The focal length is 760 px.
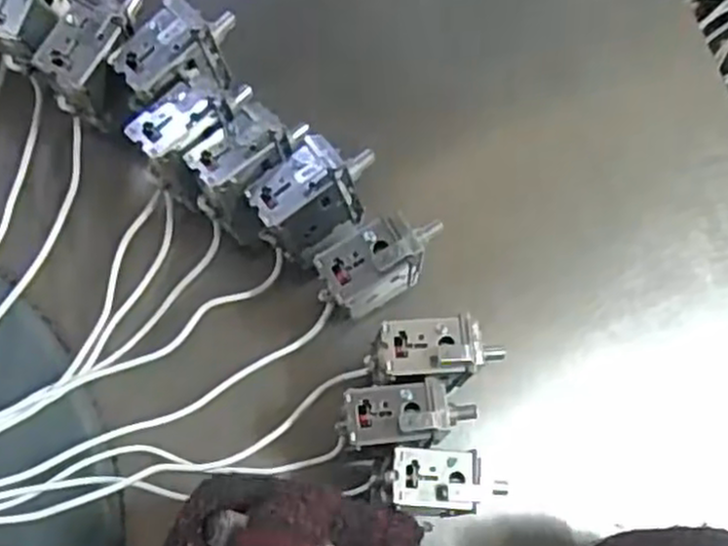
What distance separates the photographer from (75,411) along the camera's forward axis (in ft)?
1.05

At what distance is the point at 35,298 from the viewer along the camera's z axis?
0.33 meters

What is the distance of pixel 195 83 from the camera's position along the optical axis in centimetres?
32.5

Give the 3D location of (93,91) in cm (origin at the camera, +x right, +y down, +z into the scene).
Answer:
(-11.2, -7.2, 32.7)

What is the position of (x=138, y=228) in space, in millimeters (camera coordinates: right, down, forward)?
(-100, -17, 342)

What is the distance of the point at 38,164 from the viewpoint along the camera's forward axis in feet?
1.16

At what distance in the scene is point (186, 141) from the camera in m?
0.32

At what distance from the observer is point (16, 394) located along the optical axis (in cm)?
31.1

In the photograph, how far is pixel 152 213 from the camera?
1.131 feet

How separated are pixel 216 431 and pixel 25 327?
0.09 m

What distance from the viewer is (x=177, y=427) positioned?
323 millimetres

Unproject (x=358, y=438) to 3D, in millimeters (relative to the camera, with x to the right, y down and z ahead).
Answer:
(-3, 64, 283)

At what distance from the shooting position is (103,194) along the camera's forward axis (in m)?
0.36
